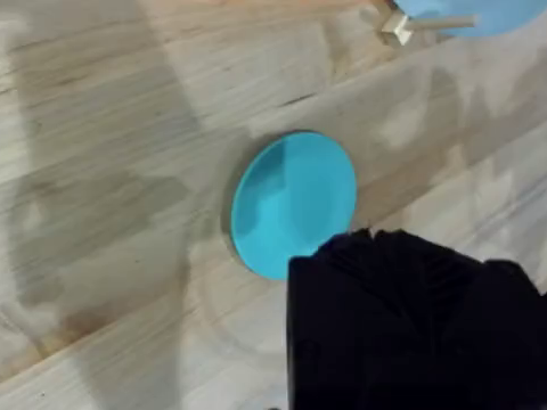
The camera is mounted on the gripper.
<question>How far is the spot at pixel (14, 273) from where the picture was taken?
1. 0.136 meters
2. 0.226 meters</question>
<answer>2</answer>
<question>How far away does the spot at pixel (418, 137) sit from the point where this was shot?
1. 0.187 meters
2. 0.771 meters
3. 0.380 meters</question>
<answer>3</answer>
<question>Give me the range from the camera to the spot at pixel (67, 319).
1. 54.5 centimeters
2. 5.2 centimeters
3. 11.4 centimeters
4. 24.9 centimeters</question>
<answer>4</answer>
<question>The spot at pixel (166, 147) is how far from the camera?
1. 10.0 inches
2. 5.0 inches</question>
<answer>1</answer>
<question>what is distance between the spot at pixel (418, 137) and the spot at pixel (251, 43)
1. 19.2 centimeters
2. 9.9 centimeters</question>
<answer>1</answer>
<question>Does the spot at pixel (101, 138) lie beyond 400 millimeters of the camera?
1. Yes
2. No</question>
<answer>2</answer>
